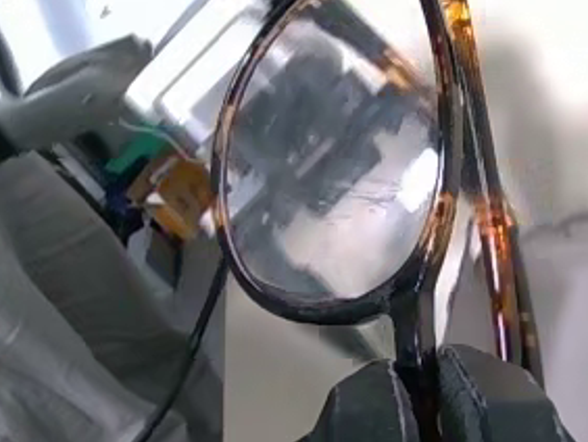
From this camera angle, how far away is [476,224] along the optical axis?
122 millimetres

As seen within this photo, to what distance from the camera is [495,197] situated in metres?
0.120

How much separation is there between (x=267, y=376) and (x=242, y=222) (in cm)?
21.1

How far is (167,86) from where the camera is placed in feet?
0.941

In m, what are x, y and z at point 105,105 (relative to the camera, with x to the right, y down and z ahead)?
(-0.069, -0.043, 0.318)

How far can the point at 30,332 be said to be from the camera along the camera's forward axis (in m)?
0.811

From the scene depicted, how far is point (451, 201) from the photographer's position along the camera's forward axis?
0.110m

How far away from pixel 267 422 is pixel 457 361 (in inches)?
9.17

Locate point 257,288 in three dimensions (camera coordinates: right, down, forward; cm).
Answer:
(-0.5, 1.0, 12.4)

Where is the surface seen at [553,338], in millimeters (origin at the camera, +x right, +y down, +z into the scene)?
(84, 38, 257)

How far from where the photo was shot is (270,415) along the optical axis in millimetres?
316

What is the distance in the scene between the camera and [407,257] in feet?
0.355

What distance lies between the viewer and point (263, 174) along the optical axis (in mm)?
133

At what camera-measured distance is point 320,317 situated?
115 millimetres

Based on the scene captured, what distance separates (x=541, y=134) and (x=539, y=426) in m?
0.275
